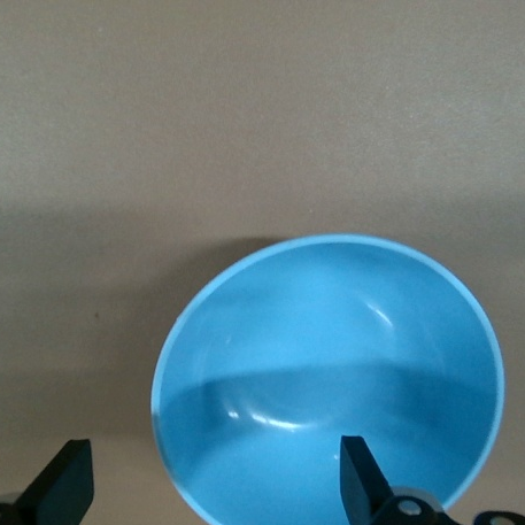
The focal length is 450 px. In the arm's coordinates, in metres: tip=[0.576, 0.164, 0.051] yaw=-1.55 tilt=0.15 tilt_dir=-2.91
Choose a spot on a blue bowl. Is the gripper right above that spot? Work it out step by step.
Blue bowl: at (325, 338)
Where the gripper would land: (220, 393)
Gap right in the picture ≈ 0.050 m
Gap up in the picture ≈ 0.023 m
Picture right, in the arm's axes = (cos(yaw), sin(yaw)) = (cos(-1.55), sin(-1.55)) = (0.021, -1.000)
Picture up, in the arm's axes = (-sin(yaw), cos(yaw)) = (1.000, 0.021)
Move = gap right * picture right + gap up * picture up = 0.050 * (0.021, -1.000) + 0.023 * (1.000, 0.021) = (0.024, -0.050) m
Target = tip + move = (0.576, 0.164) + (0.024, -0.050) = (0.600, 0.114) m
Length of the move = sqrt(0.024^2 + (-0.050)^2) = 0.055 m
Lined up (within 0.02 m)? 0.055 >= 0.02, so no
